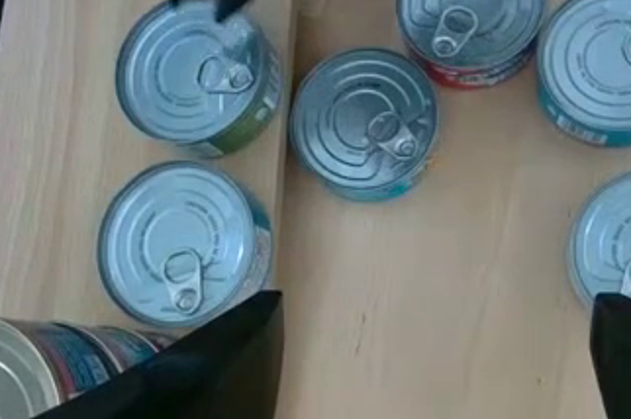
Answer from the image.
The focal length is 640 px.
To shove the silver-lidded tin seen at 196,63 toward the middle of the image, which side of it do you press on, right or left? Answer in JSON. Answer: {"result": "left"}
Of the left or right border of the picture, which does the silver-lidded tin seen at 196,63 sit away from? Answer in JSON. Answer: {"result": "right"}
